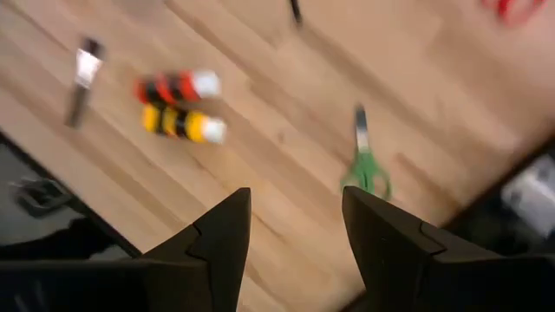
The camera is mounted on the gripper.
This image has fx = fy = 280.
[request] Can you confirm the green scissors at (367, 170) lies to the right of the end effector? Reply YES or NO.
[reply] YES
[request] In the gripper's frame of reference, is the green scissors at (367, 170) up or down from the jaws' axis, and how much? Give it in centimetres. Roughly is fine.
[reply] 7cm down
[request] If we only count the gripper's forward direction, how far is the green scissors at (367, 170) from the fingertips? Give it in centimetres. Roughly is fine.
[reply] 20cm
